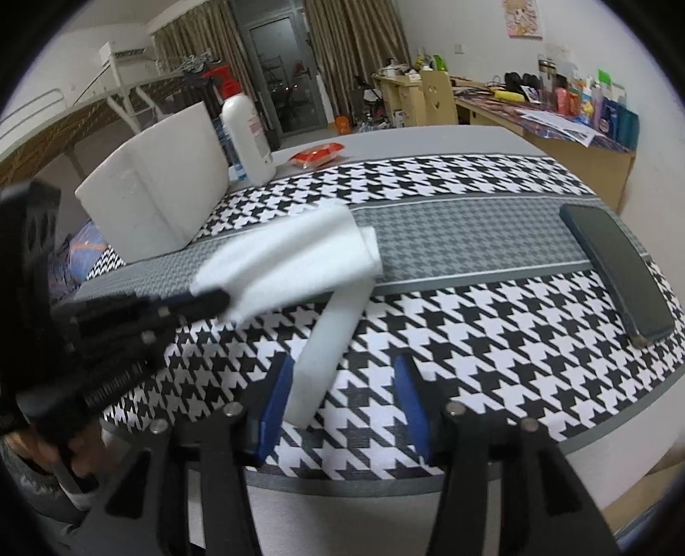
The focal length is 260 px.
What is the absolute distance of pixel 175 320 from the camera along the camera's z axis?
0.404 feet

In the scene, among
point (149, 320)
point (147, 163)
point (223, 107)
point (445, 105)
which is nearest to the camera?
point (149, 320)

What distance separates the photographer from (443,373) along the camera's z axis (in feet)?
0.432

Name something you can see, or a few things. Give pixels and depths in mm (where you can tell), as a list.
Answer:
- white foam strip (330,342): 150 mm
- foam block (159,193): 231 mm
- dark phone (617,274)
- pump bottle (248,133): 293 mm

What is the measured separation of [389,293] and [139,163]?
0.948 ft

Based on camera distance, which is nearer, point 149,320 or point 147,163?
point 149,320

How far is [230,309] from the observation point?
16.7cm

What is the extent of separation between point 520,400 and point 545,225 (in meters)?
0.174

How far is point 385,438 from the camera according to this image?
11.6 centimetres

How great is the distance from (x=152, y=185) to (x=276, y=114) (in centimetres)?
387.8

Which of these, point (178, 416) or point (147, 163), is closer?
point (178, 416)

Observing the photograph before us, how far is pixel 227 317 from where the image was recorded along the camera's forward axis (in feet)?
0.547

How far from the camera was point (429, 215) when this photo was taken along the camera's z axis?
0.735 ft

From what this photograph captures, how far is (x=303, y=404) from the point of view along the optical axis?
129mm

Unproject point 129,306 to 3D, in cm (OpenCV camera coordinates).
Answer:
(-13.5, 1.0, 12.6)

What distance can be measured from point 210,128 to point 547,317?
46.4 cm

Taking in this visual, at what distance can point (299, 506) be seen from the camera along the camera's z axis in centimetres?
9.7

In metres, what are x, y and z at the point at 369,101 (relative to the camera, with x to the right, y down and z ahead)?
(0.298, -2.148, 2.385)
